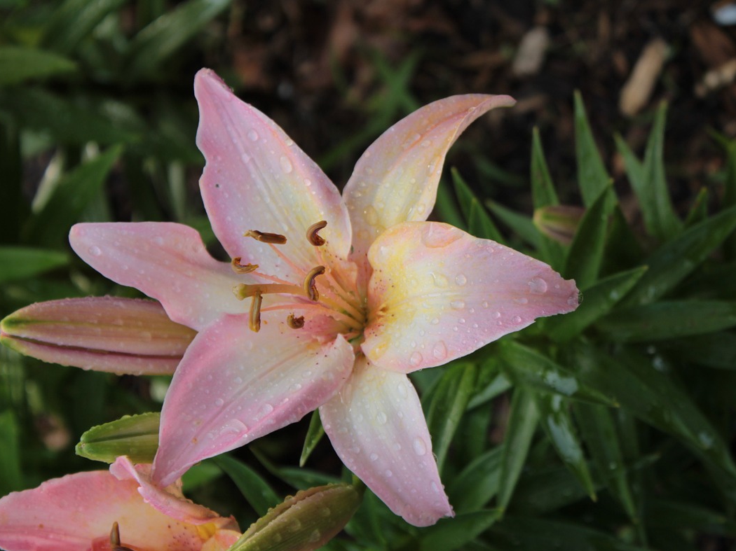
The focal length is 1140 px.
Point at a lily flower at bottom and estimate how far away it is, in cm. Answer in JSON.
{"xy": [126, 545], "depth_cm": 35.2}
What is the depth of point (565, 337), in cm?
39.2
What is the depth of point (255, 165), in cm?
35.4
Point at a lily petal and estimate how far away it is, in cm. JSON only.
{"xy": [77, 533], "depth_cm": 35.0}
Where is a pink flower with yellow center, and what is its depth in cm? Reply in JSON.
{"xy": [322, 293], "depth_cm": 36.5}
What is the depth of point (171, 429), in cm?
32.3
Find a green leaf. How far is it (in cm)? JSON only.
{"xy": [679, 319], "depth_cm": 40.0}
